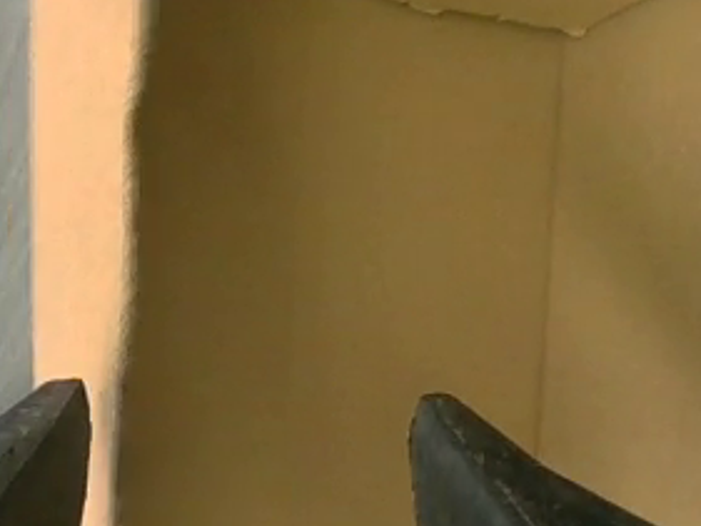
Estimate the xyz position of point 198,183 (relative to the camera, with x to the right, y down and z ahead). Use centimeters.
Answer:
(-3.7, -1.9, 23.2)

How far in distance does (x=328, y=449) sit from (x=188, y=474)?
0.05 m

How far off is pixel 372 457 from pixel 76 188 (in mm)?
139

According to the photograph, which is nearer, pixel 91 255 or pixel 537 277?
pixel 91 255

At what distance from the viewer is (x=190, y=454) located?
24.0cm

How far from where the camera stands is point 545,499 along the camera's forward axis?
0.327 feet

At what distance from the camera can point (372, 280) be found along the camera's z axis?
0.904ft

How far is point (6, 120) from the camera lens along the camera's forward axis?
53.9 centimetres

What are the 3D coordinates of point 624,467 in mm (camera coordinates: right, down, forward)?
(87, 65, 319)

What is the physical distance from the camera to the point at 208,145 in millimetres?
233

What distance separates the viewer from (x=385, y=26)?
0.27 metres

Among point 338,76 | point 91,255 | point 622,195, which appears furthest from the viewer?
point 622,195

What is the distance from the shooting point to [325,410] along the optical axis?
26.9cm

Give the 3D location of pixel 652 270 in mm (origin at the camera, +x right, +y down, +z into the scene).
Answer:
(90, 2, 305)

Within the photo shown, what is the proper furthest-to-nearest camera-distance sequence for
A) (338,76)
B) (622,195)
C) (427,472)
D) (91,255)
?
(622,195) > (338,76) > (91,255) > (427,472)

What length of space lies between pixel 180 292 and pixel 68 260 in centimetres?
5.3

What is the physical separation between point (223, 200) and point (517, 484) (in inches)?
5.81

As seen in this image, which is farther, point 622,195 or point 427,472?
point 622,195

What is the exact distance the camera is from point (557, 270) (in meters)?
0.33

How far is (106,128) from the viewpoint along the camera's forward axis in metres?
0.16

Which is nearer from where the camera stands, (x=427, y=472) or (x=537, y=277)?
(x=427, y=472)

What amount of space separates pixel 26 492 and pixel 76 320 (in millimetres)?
74

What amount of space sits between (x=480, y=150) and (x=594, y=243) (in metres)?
0.05
